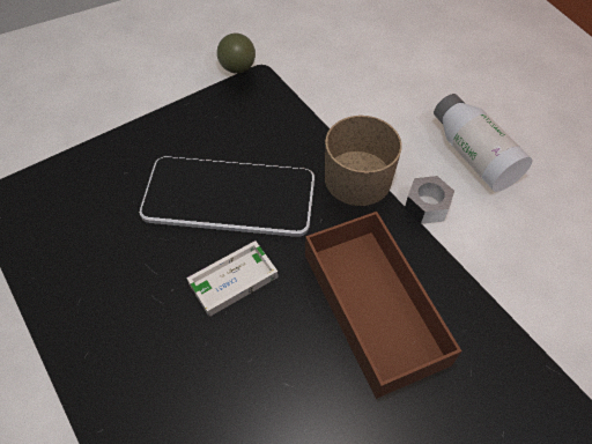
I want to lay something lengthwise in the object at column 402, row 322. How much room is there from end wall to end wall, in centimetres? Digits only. 13.4
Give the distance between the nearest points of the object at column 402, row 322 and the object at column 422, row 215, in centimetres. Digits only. 4.1
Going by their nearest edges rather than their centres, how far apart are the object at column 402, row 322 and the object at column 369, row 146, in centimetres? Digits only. 2.8
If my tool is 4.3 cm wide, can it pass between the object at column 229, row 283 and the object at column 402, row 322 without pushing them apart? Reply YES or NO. NO.
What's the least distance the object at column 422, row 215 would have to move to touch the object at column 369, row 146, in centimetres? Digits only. 1.8
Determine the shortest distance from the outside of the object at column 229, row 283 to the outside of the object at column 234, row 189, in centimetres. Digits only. 1.4
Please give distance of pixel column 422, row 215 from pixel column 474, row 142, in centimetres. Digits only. 8.9
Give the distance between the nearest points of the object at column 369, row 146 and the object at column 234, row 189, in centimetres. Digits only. 1.0
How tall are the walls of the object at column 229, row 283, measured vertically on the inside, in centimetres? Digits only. 0.8
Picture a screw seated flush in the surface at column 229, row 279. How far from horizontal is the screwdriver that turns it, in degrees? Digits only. 90
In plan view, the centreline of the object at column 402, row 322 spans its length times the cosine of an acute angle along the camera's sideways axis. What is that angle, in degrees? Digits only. 67
